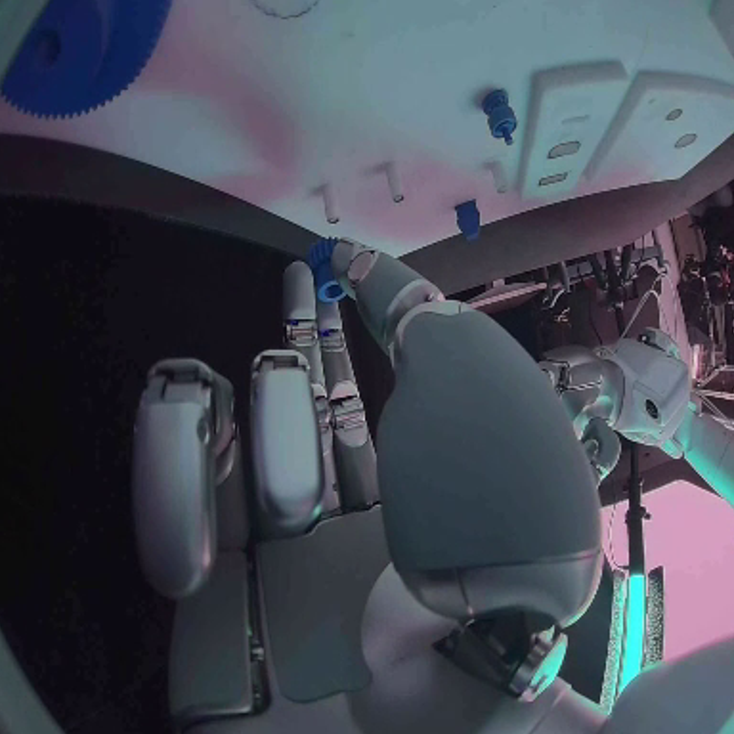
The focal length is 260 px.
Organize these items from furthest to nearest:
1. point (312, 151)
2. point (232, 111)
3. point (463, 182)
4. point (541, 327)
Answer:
point (541, 327) > point (463, 182) > point (312, 151) > point (232, 111)

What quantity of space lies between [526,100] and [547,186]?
0.09 metres

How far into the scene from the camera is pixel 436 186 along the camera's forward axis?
16.3 cm

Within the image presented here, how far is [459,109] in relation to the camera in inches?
3.80

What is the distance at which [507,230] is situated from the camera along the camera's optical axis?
27.1 cm

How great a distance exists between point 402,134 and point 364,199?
5.7 centimetres

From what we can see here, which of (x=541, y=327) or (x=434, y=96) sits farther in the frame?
(x=541, y=327)

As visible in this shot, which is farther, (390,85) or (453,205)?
(453,205)

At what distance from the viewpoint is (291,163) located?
115 millimetres

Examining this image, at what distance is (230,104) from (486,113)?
0.12m

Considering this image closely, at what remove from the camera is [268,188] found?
128mm

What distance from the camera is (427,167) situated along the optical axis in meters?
0.14

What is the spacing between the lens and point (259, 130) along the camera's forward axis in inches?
3.53

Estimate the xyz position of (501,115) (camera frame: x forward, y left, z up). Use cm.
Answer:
(8.7, -6.1, 9.5)

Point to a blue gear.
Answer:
[98,6]

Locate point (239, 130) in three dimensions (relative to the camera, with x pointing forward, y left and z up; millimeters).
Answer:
(86, 56, 81)

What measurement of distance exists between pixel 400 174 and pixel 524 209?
0.15 metres

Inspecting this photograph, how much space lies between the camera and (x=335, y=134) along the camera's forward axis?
0.340ft
